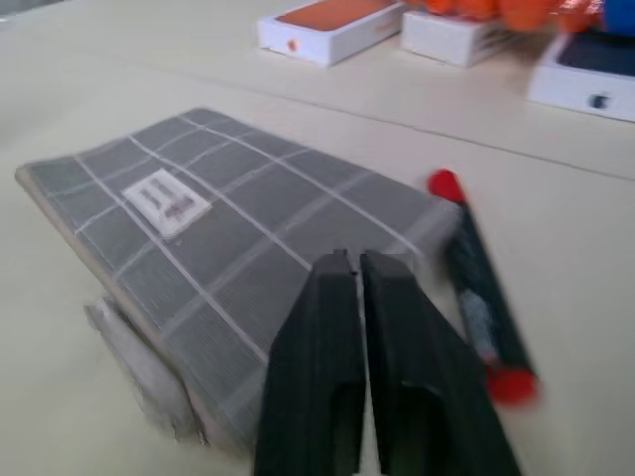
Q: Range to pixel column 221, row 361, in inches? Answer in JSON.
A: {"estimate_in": 4.7}
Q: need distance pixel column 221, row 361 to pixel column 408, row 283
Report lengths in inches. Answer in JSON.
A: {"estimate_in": 2.7}
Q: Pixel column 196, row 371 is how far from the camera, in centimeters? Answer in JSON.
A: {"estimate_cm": 12.0}
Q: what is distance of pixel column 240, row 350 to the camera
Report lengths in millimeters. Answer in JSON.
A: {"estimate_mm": 119}
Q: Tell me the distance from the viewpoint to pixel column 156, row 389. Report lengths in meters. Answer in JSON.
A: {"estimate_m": 0.125}
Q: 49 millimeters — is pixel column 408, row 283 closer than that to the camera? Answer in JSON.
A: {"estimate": false}
